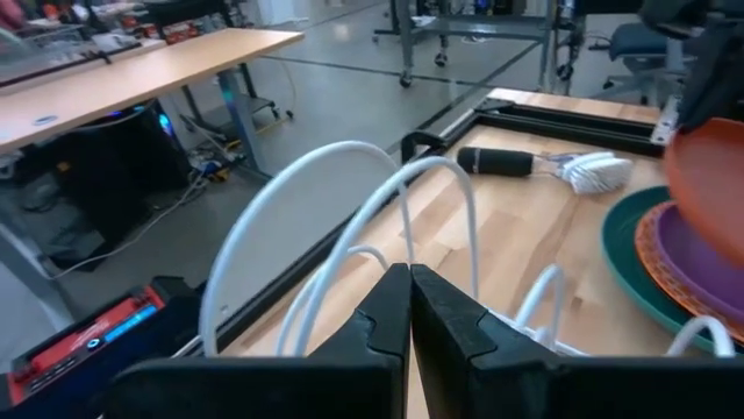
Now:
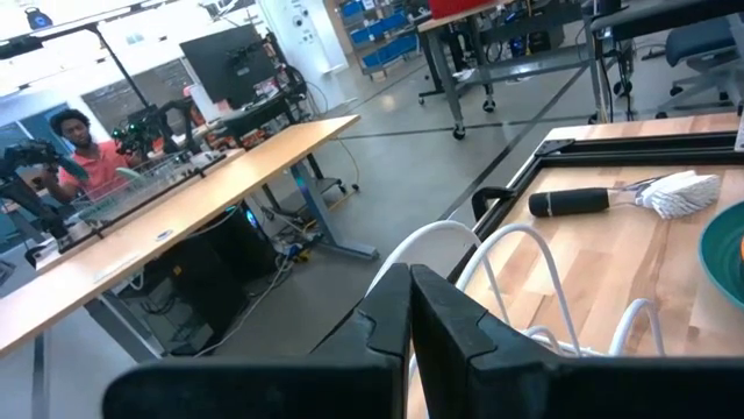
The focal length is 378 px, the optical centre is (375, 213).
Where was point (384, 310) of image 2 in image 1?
on the gripper
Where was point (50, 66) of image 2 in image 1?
out of view
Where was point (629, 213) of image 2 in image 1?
[547, 183]
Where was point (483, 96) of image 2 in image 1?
[437, 47]
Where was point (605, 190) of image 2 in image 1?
[531, 156]
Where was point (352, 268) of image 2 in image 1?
hidden
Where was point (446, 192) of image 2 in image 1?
[381, 138]
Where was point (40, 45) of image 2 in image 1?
out of view
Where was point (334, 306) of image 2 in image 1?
hidden
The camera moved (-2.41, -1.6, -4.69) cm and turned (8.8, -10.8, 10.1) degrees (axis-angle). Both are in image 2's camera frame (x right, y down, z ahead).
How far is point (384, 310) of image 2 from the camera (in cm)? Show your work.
Match in image 1: it moves with the camera, so can't triangulate
Depth by eye ≈ 7.4 cm
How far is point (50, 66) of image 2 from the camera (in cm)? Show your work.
Match in image 1: out of view, so can't triangulate
Depth by eye ≈ 252.3 cm
